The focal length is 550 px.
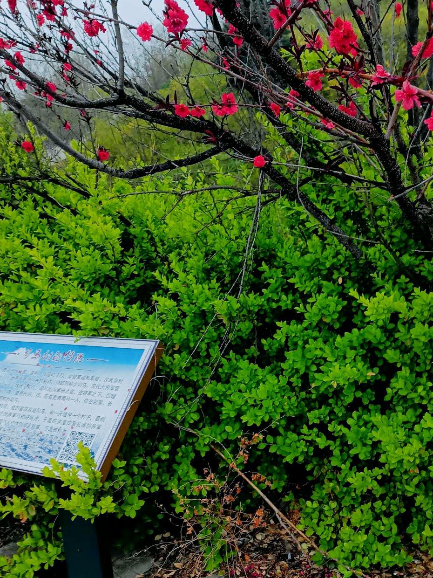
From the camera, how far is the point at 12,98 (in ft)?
9.49

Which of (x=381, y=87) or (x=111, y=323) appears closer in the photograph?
(x=381, y=87)

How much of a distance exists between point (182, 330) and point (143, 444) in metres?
0.64

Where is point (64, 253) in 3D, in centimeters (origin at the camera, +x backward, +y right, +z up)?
(-367, -99, 23)

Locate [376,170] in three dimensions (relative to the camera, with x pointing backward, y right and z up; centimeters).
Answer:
(-296, 86, 63)

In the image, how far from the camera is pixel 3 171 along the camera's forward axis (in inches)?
201

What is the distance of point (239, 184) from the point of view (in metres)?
4.17

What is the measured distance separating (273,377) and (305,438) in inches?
13.6

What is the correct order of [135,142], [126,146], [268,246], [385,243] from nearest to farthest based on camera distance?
[385,243]
[268,246]
[135,142]
[126,146]

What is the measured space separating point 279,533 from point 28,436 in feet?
4.73

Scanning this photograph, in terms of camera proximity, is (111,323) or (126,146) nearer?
(111,323)

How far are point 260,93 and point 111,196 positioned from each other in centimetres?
126

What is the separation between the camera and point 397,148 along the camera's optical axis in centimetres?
275

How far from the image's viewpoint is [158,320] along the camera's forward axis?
303 cm

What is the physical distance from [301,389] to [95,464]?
3.72ft

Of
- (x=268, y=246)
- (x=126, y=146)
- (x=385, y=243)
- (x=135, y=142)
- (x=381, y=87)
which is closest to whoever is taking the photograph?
(x=381, y=87)

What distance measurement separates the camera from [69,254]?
3.61 m

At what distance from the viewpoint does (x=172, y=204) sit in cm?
386

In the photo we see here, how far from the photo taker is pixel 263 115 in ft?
11.5

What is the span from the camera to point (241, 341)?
317 cm

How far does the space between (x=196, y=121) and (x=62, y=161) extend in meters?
5.04

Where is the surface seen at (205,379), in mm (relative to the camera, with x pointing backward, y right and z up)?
(-2982, -60, -489)

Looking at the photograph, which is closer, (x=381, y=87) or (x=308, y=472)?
(x=381, y=87)
